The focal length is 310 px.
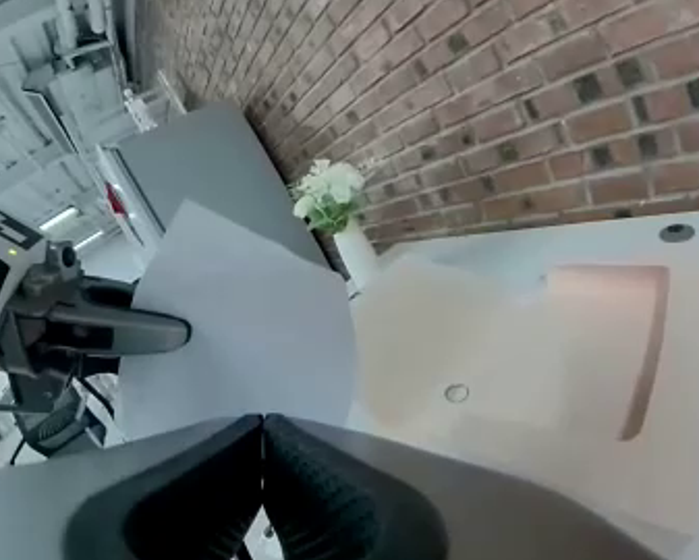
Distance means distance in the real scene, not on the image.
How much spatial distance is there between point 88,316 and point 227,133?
1095 mm

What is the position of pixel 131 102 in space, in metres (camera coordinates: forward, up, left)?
(0.892, 0.686, 0.787)

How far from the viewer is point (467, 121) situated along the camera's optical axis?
0.63m

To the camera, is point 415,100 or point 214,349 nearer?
point 214,349

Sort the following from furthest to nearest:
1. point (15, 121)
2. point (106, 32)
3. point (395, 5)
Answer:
1. point (15, 121)
2. point (106, 32)
3. point (395, 5)

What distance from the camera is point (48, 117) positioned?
164.2 cm

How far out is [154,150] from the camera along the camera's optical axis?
34.92 inches

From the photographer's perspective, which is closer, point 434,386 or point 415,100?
point 434,386

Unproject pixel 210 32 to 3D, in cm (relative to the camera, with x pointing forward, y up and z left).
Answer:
(98.6, 102.8, 51.1)

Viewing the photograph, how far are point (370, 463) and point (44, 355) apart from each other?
23.9 cm

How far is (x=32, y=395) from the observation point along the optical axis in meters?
0.16

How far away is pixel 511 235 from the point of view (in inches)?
27.11

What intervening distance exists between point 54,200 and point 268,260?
542.6 cm

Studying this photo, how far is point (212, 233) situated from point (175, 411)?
0.514ft

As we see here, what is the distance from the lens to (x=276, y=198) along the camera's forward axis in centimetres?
116.7

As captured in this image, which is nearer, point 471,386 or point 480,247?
point 471,386

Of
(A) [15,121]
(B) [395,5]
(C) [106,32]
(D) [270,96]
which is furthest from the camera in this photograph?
(A) [15,121]

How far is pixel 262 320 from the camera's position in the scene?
9.66 inches

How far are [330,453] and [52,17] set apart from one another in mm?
2377

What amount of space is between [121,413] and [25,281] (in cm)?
14.4

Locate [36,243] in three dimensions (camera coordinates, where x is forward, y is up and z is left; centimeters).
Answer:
(15.8, 2.6, 22.8)

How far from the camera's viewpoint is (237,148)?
3.524 feet

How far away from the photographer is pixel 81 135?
1220mm
